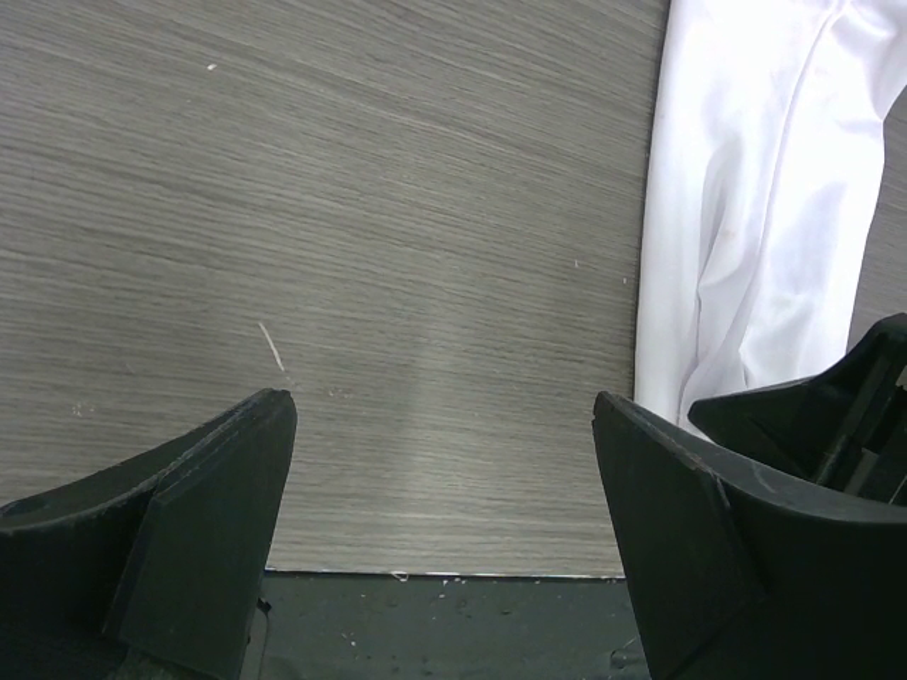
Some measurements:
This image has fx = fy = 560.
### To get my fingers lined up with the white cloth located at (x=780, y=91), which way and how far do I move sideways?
right 8.7 inches

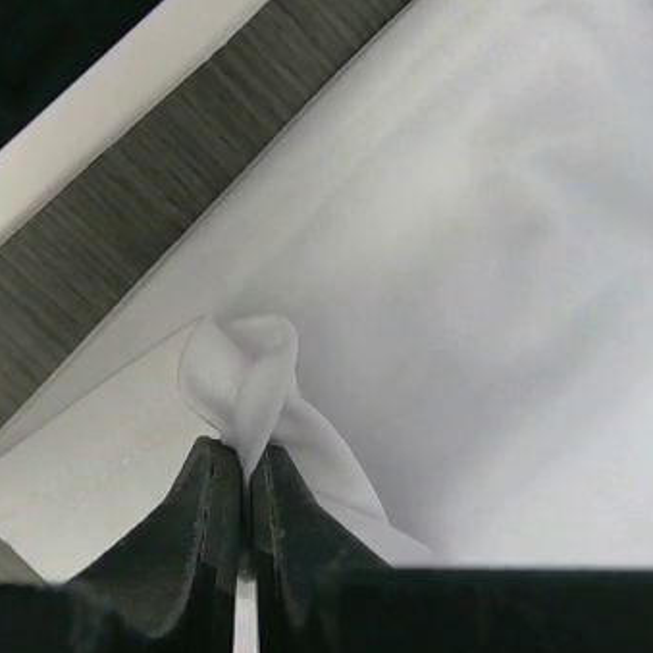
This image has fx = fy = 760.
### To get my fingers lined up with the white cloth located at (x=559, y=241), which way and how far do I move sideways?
right 3.2 inches

